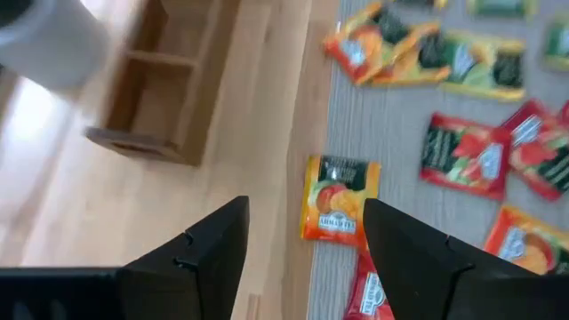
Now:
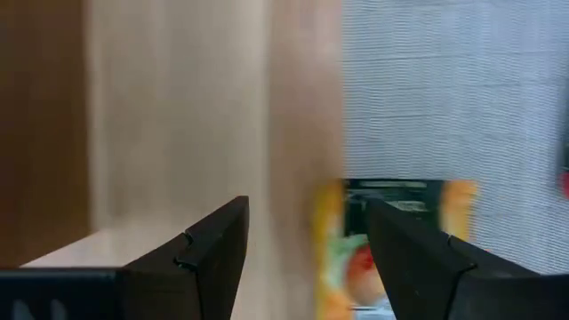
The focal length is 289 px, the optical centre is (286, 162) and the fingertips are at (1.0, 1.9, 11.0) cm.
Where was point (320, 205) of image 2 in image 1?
[309, 164]
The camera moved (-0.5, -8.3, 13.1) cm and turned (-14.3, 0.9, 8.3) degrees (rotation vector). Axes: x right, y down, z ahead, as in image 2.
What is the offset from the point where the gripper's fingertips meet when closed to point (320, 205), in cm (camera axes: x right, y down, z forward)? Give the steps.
Match in image 1: (309, 164)
Lens distortion: small
Without the rotation = (309, 164) rotated by (14.3, -0.9, -8.3) degrees = (300, 88)
Parallax in y = 88 − 205 = -117 px
Pixels from centre = 88 − 162 = -74 px
Depth = (focal length × move down − pixels from centre × move ahead) / parallax = (289 × (-8.3) − (-74) × 13.1) / (-117) = (-2398.7 − (-969.4)) / (-117) = -1429.3 / (-117) = 12.2 cm
Right of the camera = (x − centre x) × depth / focal length = (320 − 286) × 12.2 / 289 = 1.4 cm
Down from the camera = (y − centre y) × depth / focal length = (205 − 162) × 12.2 / 289 = 1.8 cm
Offset = (right, down, depth) − fingertips = (1.4, 1.8, 12.2) − (1.0, 1.9, 11.0) = (0.4, -0.1, 1.2) cm
Between the fingers? maybe
